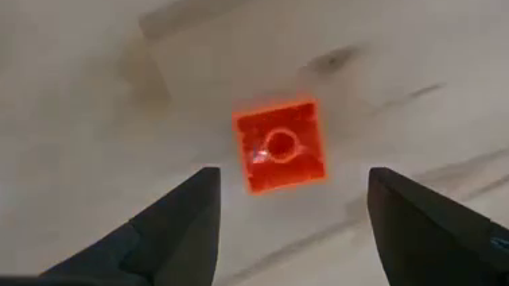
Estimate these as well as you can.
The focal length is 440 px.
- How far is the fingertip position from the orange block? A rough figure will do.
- 6 centimetres
